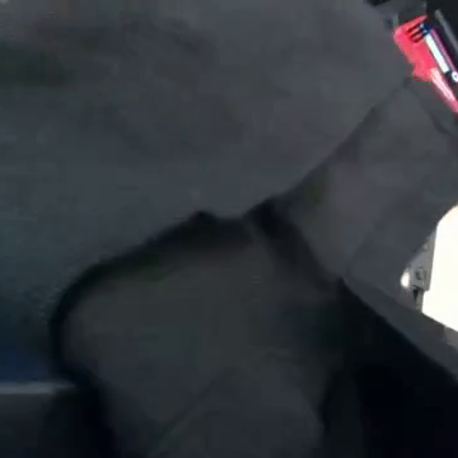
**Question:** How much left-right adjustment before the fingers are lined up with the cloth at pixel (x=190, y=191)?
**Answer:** left by 0.9 inches

